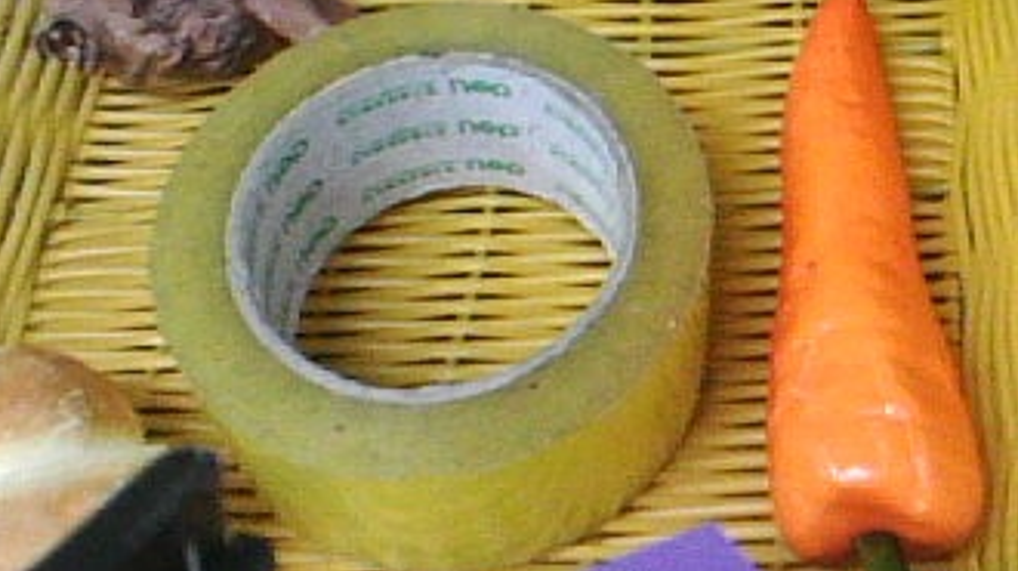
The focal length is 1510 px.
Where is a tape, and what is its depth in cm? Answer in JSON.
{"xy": [445, 476], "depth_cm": 26.7}
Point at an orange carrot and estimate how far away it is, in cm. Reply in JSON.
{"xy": [877, 445], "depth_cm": 27.4}
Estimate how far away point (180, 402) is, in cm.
33.1
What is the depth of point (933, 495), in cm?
27.1
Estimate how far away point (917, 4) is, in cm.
37.8
